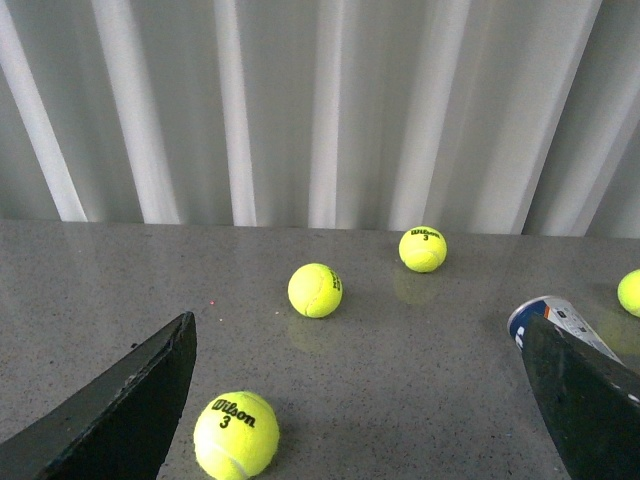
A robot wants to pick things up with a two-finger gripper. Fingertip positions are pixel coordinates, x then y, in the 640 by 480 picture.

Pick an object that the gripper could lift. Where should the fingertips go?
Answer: [[284, 288], [347, 296]]

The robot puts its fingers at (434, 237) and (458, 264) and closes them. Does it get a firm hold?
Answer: No

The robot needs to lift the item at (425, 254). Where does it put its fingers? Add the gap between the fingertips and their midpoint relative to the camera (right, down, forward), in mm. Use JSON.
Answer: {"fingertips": [[394, 249], [450, 253]], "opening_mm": 84, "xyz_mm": [154, 8, 598]}

